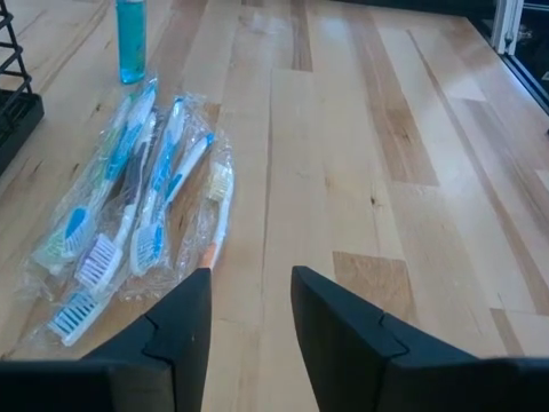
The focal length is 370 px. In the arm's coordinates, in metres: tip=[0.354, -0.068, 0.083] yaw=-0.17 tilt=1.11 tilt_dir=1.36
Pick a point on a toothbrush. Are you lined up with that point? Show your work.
Toothbrush: pixel (95, 274)
Going straight down, the gripper lands at: (227, 383)
Error right in the image ≈ -0.065 m
Error up in the image ≈ 0.038 m
Image right, in the arm's axes = (cos(yaw), sin(yaw)) = (cos(-0.17), sin(-0.17)) = (0.986, -0.169)
Image up, in the arm's axes = (-sin(yaw), cos(yaw)) = (0.169, 0.986)
Move = error right × image right + error up × image up = -0.065 × (0.986, -0.169) + 0.038 × (0.169, 0.986) = (-0.058, 0.048) m
Goal = tip + move = (0.354, -0.068) + (-0.058, 0.048) = (0.296, -0.020) m
Length of the move = √((-0.058)² + 0.048²) = 0.075 m
Lined up (within 0.02 m)? 0.075 ≥ 0.02, so no
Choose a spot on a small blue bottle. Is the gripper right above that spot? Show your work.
Small blue bottle: pixel (138, 36)
Going straight down, the gripper lands at: (227, 383)
Error right in the image ≈ -0.078 m
Error up in the image ≈ 0.263 m
Image right, in the arm's axes = (cos(yaw), sin(yaw)) = (cos(-0.17), sin(-0.17)) = (0.986, -0.169)
Image up, in the arm's axes = (-sin(yaw), cos(yaw)) = (0.169, 0.986)
Move = error right × image right + error up × image up = -0.078 × (0.986, -0.169) + 0.263 × (0.169, 0.986) = (-0.032, 0.273) m
Goal = tip + move = (0.354, -0.068) + (-0.032, 0.273) = (0.322, 0.205) m
Length of the move = √((-0.032)² + 0.273²) = 0.275 m
Lined up (within 0.02 m)? 0.275 ≥ 0.02, so no
